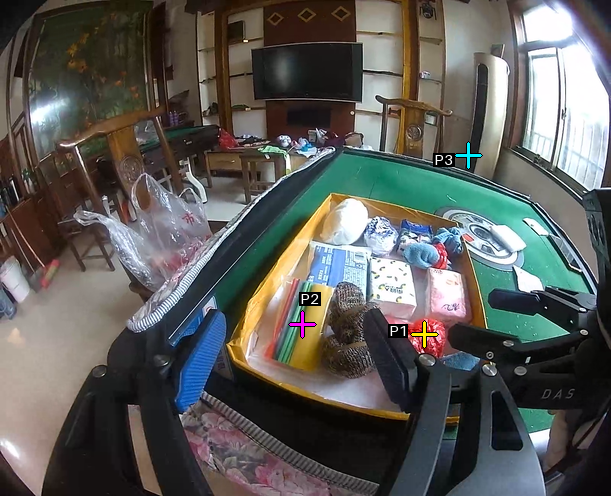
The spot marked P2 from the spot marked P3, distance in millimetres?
2313 millimetres
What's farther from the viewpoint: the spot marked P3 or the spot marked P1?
The spot marked P3 is the farther one.
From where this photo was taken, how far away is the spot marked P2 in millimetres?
Maybe 189 millimetres.
